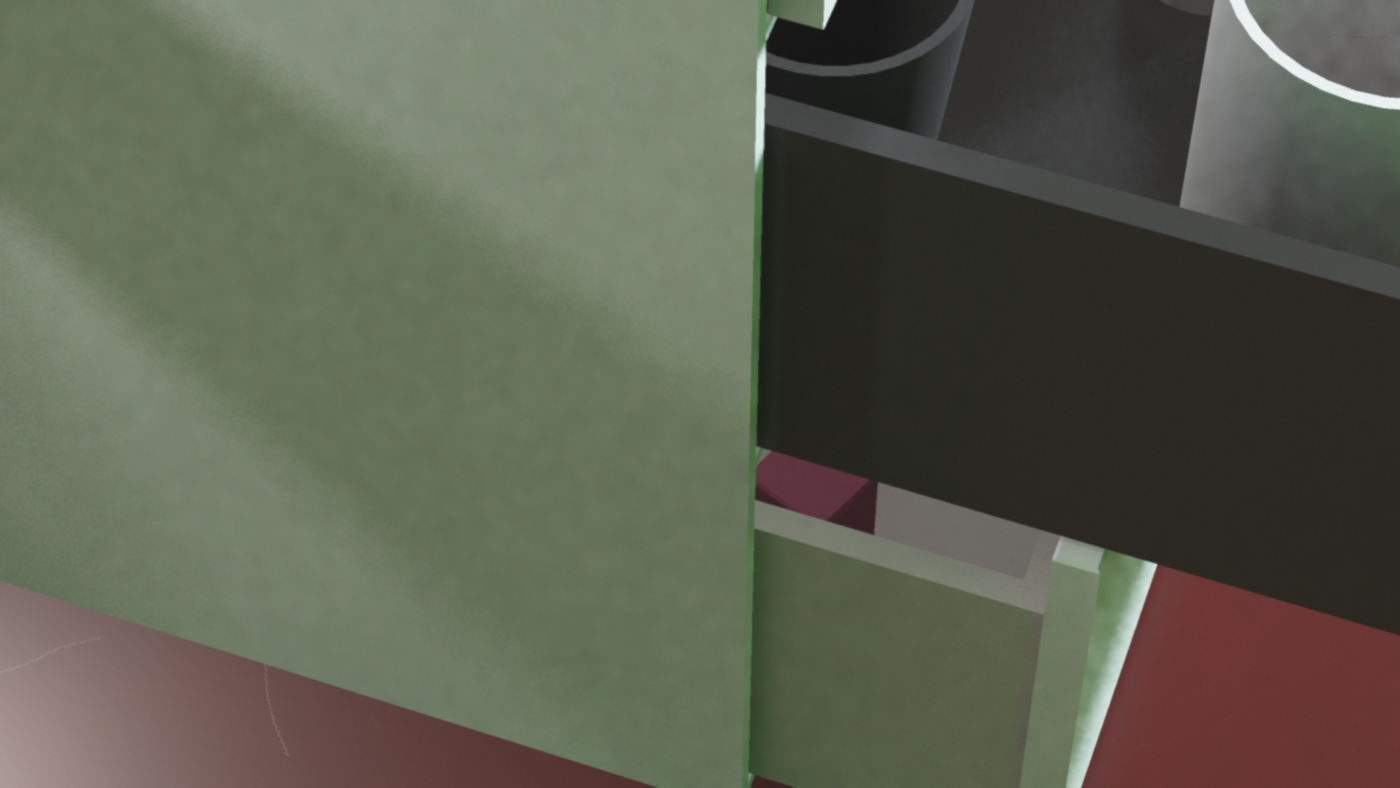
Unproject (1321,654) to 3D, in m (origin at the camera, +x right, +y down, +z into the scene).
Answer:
(0.175, 0.073, 1.069)

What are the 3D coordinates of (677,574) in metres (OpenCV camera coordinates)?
(-0.006, 0.045, 0.952)

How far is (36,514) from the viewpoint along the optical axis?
104.4cm

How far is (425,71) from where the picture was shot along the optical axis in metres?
0.823

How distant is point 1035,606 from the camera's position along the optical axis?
0.928m

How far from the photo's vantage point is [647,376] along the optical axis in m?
0.886

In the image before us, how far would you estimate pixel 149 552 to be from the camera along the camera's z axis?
1.039 meters

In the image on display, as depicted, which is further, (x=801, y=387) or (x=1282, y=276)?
(x=801, y=387)

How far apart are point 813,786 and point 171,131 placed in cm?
27.7

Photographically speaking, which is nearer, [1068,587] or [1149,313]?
[1149,313]

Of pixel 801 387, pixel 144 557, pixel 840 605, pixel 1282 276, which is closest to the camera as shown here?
pixel 1282 276

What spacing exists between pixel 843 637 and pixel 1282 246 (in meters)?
0.215

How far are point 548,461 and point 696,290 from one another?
95mm

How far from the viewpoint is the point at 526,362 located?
2.951 feet

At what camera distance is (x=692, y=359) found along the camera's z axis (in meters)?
0.874

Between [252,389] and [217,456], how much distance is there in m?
0.039

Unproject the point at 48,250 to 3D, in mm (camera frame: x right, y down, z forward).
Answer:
(-160, -35, 934)

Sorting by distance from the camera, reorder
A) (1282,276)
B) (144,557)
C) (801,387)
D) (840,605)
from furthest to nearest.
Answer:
(144,557)
(840,605)
(801,387)
(1282,276)

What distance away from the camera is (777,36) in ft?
3.060

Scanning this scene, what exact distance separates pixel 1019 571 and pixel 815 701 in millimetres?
103

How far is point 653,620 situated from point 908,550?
0.248 feet

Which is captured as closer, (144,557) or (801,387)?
(801,387)

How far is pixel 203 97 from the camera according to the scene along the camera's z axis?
0.859 metres
